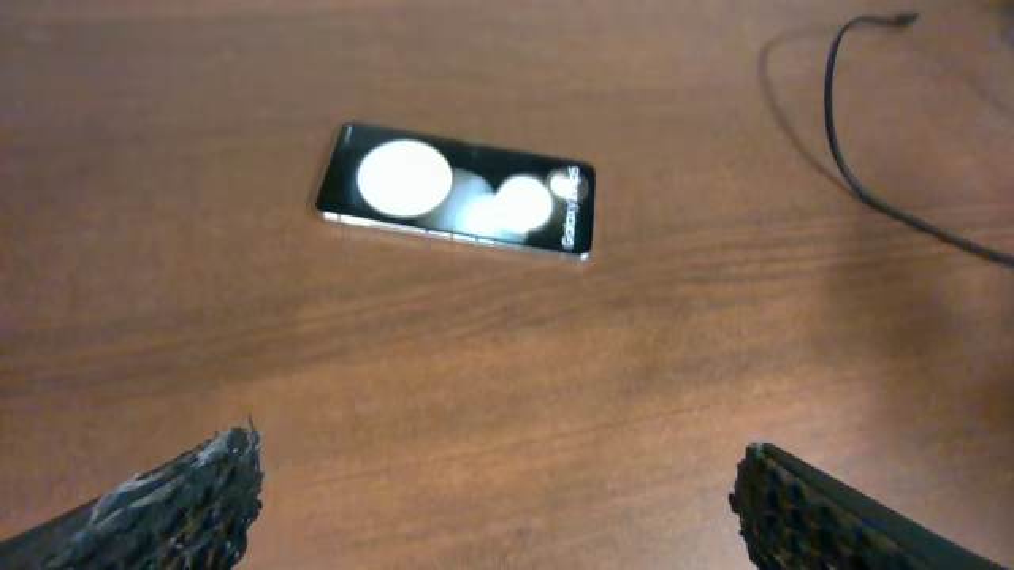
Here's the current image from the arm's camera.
the phone max extent = 16.6cm
